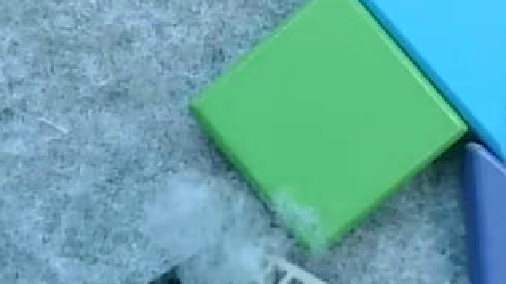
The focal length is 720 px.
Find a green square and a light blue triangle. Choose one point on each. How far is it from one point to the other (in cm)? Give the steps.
Green square: pixel (326, 115), depth ≈ 12.1 cm
Light blue triangle: pixel (450, 11), depth ≈ 12.1 cm
Gap across the image ≈ 2.7 cm
Depth gap = 12.1 − 12.1 = 0.0 cm
Distance = √(gap across the image² + depth gap²) = √(2.7² + 0.0²) = 2.7 cm
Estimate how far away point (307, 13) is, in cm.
12.3
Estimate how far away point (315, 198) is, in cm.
12.0
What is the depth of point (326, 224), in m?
0.120
